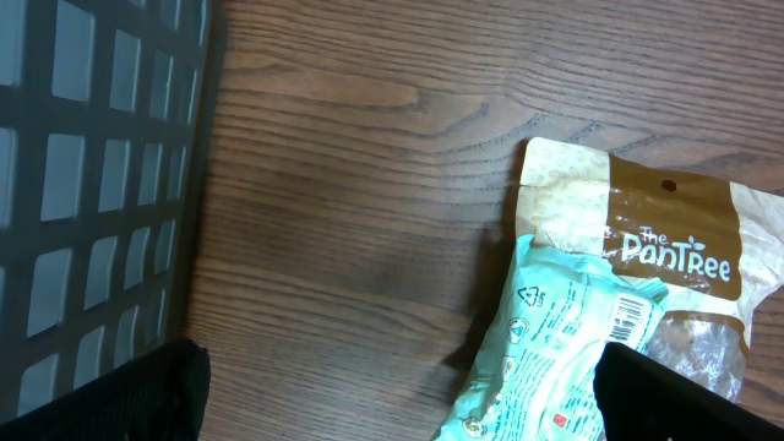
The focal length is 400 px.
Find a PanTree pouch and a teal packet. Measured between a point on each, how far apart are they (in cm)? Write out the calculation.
PanTree pouch: pixel (681, 227), depth ~ 19.5 cm
Teal packet: pixel (570, 308), depth ~ 18.0 cm
Offset across the image ~ 7.3 cm
Depth offset = 19.5 - 18.0 = 1.5 cm
Total distance = sqrt(offset across the image**2 + depth offset**2) = sqrt(7.3**2 + 1.5**2) = 7.5 cm
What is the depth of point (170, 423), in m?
0.087
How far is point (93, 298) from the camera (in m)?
0.145
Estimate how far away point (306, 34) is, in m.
0.226
